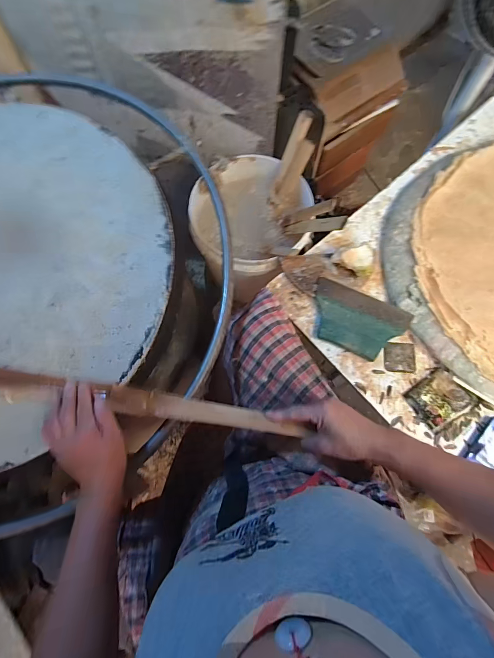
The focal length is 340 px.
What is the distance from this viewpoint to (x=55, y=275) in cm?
53.2

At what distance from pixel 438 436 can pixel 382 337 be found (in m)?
0.21

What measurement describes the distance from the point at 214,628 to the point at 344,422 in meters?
0.27

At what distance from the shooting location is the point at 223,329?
1.783 feet

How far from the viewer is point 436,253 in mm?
705

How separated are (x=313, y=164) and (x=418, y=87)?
108.5 centimetres

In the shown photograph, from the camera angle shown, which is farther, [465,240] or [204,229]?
[204,229]

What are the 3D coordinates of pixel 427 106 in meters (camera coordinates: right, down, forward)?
(0.938, -1.161, 1.749)

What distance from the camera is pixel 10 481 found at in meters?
1.17

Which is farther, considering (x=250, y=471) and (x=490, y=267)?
(x=490, y=267)

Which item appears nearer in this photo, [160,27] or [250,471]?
[250,471]

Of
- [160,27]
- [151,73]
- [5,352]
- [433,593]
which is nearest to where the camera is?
[433,593]

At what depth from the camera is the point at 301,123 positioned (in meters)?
0.73

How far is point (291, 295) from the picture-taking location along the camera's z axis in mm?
708

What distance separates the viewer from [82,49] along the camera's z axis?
2.477 feet

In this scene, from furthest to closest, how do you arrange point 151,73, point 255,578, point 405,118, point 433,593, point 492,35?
point 405,118
point 151,73
point 492,35
point 255,578
point 433,593

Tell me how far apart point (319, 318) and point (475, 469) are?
1.228ft

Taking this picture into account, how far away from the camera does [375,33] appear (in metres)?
1.07

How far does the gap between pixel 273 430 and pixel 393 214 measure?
0.57 meters

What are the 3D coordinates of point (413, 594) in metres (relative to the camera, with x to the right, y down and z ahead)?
(0.105, 0.167, 0.211)

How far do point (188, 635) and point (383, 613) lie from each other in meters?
0.13

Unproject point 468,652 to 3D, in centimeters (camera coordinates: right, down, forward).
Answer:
(11.8, 17.3, 17.9)

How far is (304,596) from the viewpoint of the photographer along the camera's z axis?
234 millimetres
